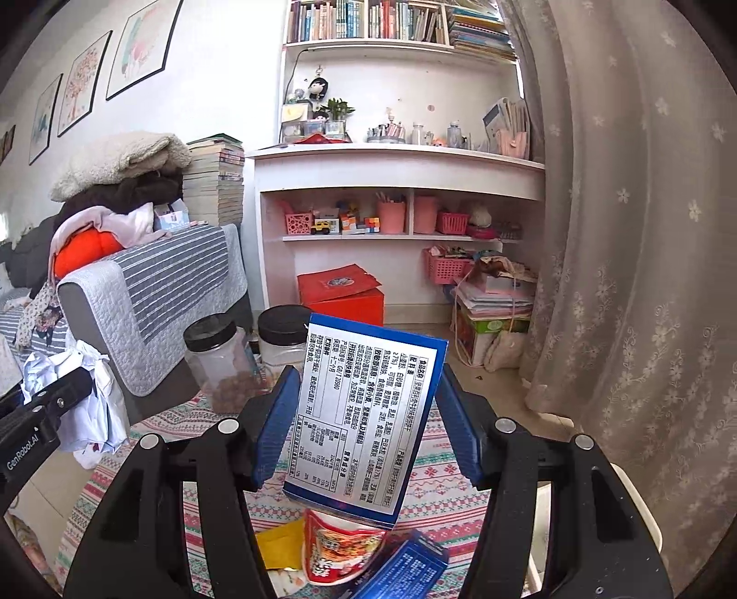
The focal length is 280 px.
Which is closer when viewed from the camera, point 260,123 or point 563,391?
point 563,391

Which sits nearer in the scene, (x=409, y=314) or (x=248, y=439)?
(x=248, y=439)

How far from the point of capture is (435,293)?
4.334 feet

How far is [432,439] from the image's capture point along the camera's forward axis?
1.284 feet

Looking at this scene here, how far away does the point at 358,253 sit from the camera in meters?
1.236

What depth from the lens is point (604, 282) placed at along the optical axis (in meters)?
0.519

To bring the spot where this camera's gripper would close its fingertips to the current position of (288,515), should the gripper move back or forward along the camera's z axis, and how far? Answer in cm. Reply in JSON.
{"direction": "forward", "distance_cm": 13.8}

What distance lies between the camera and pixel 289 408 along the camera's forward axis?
0.322 feet

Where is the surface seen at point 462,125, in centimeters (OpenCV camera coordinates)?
(41.4, -77.9, 104.2)

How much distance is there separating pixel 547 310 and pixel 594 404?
13.44 inches

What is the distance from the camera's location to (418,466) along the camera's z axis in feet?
1.123

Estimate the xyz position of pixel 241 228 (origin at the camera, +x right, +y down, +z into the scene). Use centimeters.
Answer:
(-55.9, -31.6, 112.6)

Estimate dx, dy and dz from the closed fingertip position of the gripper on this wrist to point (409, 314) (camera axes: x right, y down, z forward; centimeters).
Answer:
(18.8, 2.8, 120.7)

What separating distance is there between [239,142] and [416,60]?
0.855m

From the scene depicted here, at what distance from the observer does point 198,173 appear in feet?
2.684

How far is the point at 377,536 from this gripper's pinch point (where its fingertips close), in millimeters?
172

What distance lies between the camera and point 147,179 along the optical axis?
24.99 inches

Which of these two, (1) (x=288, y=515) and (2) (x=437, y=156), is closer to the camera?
(1) (x=288, y=515)

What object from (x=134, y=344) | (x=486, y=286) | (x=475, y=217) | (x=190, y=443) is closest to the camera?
(x=190, y=443)

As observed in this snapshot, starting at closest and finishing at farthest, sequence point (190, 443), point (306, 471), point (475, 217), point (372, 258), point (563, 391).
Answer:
point (190, 443) < point (306, 471) < point (563, 391) < point (475, 217) < point (372, 258)

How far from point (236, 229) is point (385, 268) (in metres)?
0.666

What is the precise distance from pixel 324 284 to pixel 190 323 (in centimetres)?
49.0

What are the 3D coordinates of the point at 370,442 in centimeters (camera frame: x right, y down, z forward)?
(0.0, 5.8, 10.6)

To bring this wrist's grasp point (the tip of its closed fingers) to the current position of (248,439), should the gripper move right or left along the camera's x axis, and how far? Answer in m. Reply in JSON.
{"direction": "left", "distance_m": 0.036}

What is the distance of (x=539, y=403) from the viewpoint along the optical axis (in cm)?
70.6

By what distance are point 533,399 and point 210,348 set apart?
0.847 m

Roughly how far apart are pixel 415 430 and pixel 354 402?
2.7 centimetres
